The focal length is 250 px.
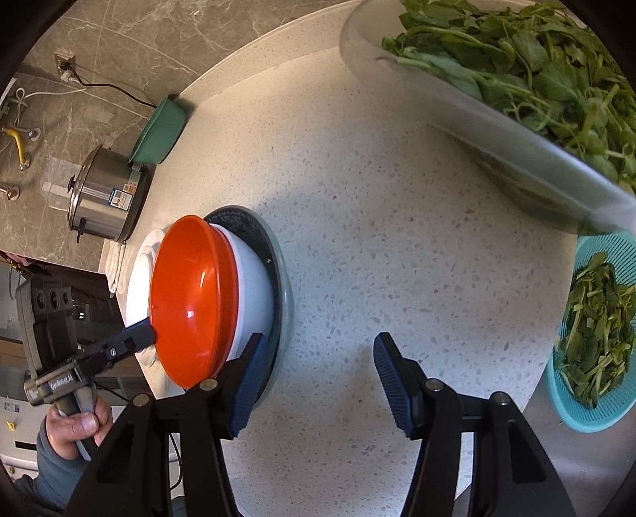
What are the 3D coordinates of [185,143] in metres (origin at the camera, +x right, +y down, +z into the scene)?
(-0.284, -0.280, 0.419)

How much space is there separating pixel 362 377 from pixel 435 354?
4.8 cm

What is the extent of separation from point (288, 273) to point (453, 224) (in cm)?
12.4

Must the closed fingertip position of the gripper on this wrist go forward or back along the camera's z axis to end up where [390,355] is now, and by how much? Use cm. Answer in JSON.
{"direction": "back", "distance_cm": 3.6}

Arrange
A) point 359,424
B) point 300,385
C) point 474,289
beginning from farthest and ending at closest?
point 300,385 → point 359,424 → point 474,289

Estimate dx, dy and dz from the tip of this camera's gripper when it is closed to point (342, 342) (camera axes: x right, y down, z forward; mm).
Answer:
(16, 9, 26)

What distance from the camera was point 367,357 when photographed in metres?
0.144

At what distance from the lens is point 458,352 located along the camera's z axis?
0.115 m

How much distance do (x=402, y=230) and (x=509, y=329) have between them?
0.090 m

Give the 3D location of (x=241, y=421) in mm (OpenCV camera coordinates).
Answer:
(-26, 50, 69)

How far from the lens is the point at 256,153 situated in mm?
247

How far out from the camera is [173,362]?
0.176m

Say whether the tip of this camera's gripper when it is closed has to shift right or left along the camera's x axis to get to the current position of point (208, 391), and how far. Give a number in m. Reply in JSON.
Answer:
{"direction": "left", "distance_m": 0.038}

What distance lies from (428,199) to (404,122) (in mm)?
74

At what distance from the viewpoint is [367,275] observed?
0.153 m

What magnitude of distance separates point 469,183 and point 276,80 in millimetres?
313

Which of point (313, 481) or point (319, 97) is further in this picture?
point (319, 97)

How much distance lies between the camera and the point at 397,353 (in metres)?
0.094

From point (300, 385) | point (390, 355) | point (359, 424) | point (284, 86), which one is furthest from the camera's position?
point (284, 86)

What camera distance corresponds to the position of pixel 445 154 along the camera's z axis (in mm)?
135

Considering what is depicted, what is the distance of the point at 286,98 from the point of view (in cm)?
24.4

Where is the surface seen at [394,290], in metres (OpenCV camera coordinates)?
(0.047, 0.011, 0.142)

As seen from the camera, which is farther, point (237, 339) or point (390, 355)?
point (237, 339)

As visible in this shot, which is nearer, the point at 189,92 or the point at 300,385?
the point at 300,385

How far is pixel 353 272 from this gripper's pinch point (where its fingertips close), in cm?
5.3

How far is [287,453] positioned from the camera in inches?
6.30

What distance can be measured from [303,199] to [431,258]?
0.113 metres
